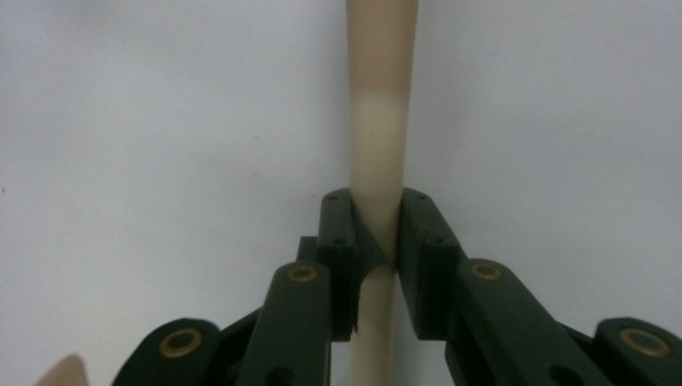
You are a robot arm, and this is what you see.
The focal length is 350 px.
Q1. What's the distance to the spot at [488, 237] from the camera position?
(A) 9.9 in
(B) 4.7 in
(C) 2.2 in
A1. (B) 4.7 in

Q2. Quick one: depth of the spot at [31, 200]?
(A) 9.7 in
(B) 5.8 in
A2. (B) 5.8 in

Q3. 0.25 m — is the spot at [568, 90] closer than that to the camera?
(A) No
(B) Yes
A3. (B) Yes

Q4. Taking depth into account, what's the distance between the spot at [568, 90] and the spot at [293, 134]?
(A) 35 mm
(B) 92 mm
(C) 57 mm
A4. (B) 92 mm

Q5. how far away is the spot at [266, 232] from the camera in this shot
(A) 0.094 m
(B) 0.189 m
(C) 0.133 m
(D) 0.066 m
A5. (C) 0.133 m

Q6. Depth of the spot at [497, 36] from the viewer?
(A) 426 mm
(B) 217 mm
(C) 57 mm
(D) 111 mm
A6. (D) 111 mm

